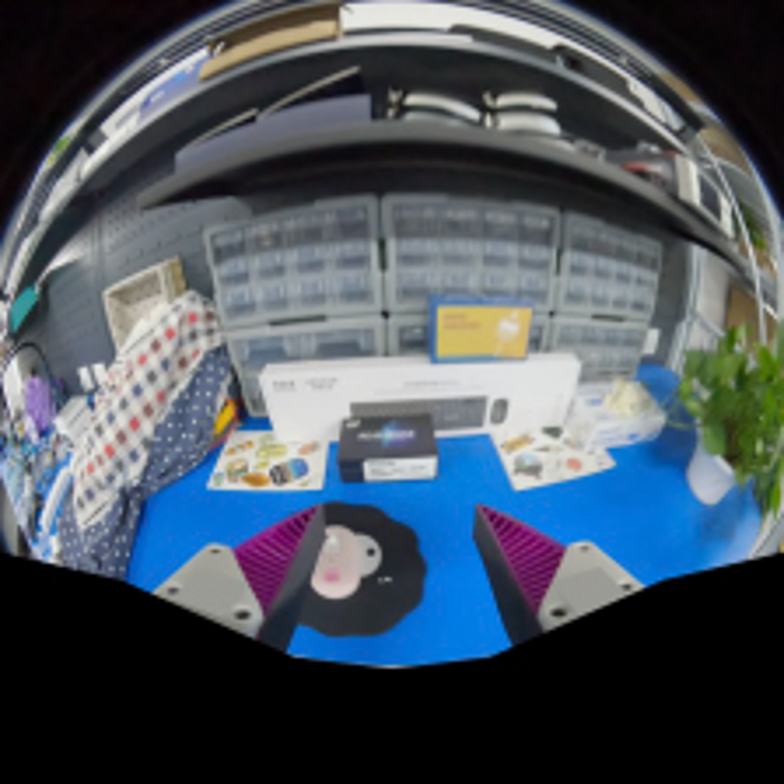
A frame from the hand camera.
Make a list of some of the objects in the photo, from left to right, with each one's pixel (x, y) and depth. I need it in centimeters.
- sticker sheet: [250, 460], 49.2 cm
- clear plastic container: [253, 348], 50.0 cm
- white keyboard box: [309, 397], 47.7 cm
- clear plastic container: [316, 260], 42.8 cm
- pink mouse: [344, 558], 31.7 cm
- black box: [372, 449], 43.7 cm
- black mouse pad: [390, 586], 30.4 cm
- clear plastic container: [407, 334], 49.3 cm
- clear plastic container: [432, 243], 41.4 cm
- yellow and blue box: [463, 327], 42.0 cm
- sticker sheet: [547, 456], 46.4 cm
- clear plastic container: [610, 351], 51.8 cm
- clear plastic container: [621, 267], 42.1 cm

